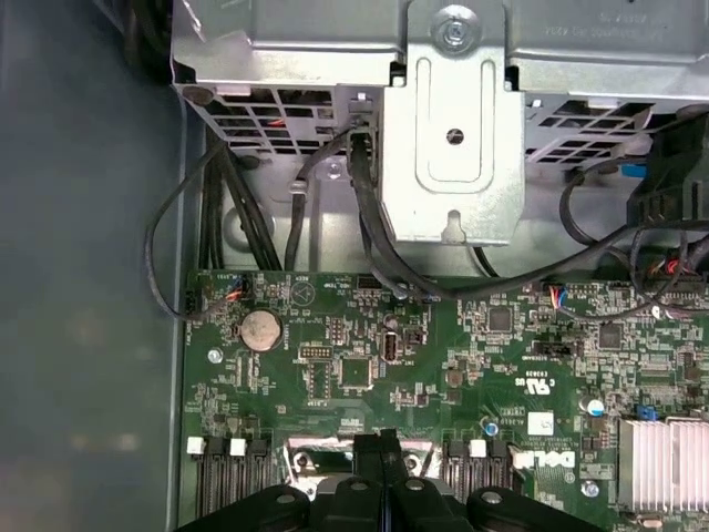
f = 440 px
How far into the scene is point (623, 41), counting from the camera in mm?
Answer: about 149 mm
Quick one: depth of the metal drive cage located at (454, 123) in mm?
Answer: about 147 mm
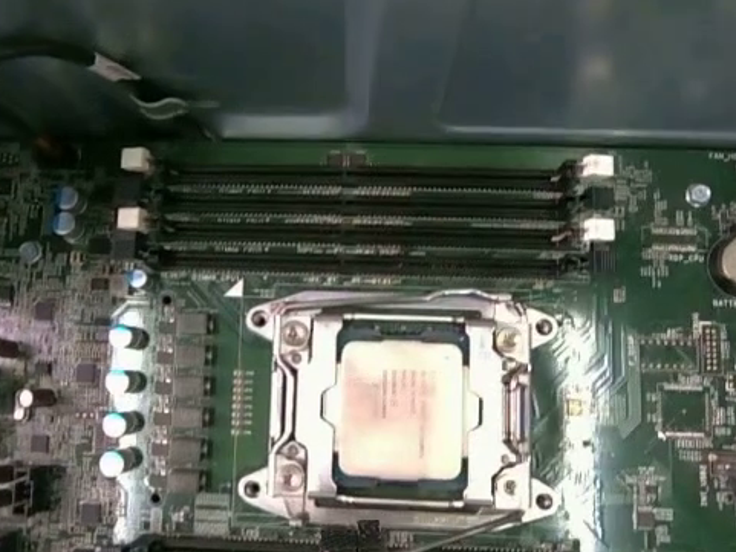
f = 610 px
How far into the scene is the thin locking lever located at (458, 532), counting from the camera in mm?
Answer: about 190 mm
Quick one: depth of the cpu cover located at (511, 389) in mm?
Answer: about 196 mm
